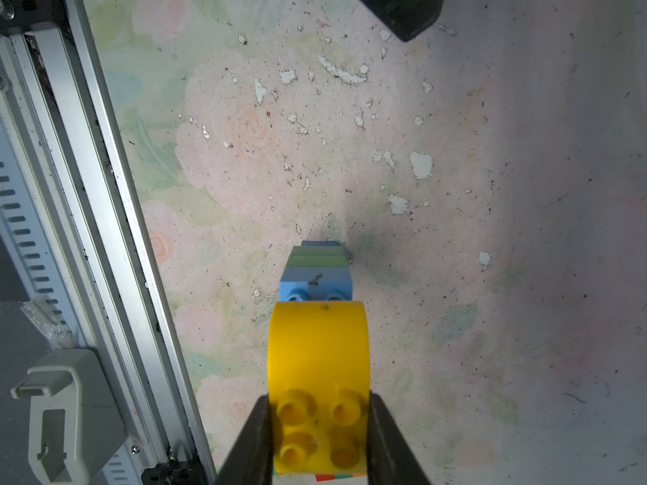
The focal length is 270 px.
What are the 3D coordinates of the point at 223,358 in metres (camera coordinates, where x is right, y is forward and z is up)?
(-0.105, 0.277, -0.113)

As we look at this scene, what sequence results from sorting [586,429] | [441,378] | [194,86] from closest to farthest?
1. [194,86]
2. [441,378]
3. [586,429]

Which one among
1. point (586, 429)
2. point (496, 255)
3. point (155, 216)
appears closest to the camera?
point (155, 216)

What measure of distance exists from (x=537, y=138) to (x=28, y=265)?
0.470 metres

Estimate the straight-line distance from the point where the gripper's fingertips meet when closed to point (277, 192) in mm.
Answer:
178

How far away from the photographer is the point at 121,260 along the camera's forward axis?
249 mm

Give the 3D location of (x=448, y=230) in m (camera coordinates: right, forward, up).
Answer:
(0.113, 0.254, 0.009)

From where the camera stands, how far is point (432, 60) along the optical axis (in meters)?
0.222

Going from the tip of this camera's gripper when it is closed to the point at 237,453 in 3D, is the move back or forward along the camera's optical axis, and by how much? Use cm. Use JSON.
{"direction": "back", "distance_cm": 2.8}

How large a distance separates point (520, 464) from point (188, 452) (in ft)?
1.276

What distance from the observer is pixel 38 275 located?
25.0cm

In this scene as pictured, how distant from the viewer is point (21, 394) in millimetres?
230

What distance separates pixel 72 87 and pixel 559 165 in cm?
40.7

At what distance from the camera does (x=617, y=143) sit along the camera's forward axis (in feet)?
0.797

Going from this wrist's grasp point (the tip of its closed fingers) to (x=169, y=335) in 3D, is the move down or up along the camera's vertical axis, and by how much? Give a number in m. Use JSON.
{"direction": "down", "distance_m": 0.034}

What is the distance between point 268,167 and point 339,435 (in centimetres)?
19.8

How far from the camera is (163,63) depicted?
8.39 inches

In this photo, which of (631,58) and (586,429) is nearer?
(631,58)

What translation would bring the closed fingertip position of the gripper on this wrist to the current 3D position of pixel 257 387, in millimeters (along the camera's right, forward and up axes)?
(-67, 193, -92)

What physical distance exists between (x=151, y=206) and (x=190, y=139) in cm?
6.7

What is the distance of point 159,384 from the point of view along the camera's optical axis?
0.920 feet

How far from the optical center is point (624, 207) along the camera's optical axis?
25.6 cm

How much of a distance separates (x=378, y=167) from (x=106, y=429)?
36.5 cm

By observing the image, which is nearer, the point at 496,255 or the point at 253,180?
the point at 253,180

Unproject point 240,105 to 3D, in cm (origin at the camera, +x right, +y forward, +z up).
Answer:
(-6.8, 22.2, 10.3)

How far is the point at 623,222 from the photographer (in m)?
0.259
